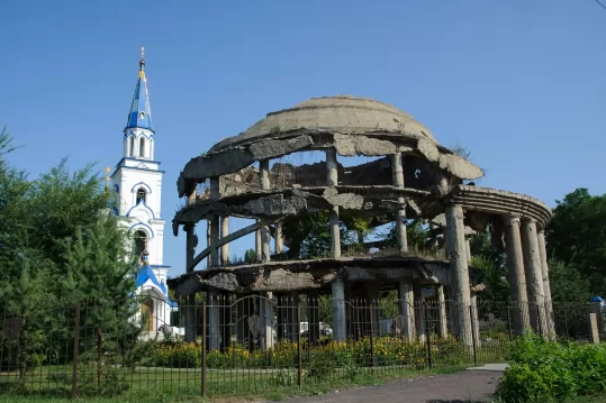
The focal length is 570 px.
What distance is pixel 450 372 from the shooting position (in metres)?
15.3

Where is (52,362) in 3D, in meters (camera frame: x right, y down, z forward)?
(-6.73, 4.32, 15.13)

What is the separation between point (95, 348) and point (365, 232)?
19.9 meters

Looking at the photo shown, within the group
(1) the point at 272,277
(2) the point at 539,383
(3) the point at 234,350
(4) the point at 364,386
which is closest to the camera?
(2) the point at 539,383

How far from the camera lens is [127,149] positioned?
173 ft

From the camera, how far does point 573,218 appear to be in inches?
1962

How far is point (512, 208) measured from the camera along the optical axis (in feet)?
74.2

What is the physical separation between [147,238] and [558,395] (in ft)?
150

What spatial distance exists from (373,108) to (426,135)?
2.79 m

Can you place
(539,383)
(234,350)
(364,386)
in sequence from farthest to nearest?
(234,350) → (364,386) → (539,383)

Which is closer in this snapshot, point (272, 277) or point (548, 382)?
point (548, 382)

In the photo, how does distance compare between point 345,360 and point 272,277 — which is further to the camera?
point 272,277

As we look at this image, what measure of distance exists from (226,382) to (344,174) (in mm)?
18987

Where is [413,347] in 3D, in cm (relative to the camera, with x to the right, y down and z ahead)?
(323, 429, 1672)

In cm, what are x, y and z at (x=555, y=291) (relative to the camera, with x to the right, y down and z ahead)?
(1496, 532, 3385)

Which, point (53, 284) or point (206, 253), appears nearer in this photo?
point (53, 284)

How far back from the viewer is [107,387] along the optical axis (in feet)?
36.9

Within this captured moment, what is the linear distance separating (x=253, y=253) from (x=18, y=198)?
571 inches

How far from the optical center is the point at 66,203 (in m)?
24.0

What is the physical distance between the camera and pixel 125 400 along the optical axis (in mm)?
10676

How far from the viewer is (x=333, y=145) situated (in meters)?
23.2

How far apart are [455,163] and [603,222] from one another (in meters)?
30.3

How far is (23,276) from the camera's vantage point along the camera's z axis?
13086 mm
